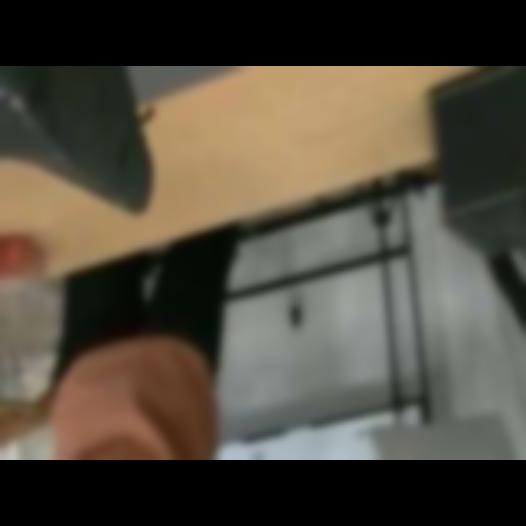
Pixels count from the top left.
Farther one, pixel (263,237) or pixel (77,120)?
pixel (263,237)
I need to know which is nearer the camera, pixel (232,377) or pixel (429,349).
pixel (429,349)
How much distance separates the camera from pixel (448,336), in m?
approx. 2.84 m
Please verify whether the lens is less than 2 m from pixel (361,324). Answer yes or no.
no
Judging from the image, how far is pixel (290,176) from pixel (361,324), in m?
approx. 2.45 m
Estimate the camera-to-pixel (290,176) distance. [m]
approx. 0.65 m
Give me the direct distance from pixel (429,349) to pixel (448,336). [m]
approx. 0.10 m
